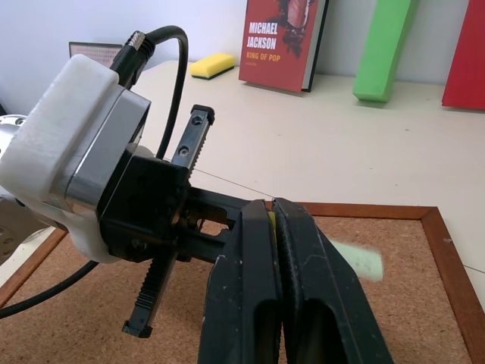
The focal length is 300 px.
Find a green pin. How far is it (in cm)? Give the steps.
Pixel: (392, 18)
Opposite edges: (366, 43), (400, 53)
Span in the image = sqrt((400 - 366)^2 + (53 - 43)^2) = 35 px
Real span ≈ 5.3 cm
Depth = focal length * real span / span in the image = 300 * 5.3 / 35 = 45.4 cm
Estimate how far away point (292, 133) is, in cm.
44.9
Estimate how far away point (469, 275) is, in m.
0.23
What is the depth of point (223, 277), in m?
0.06
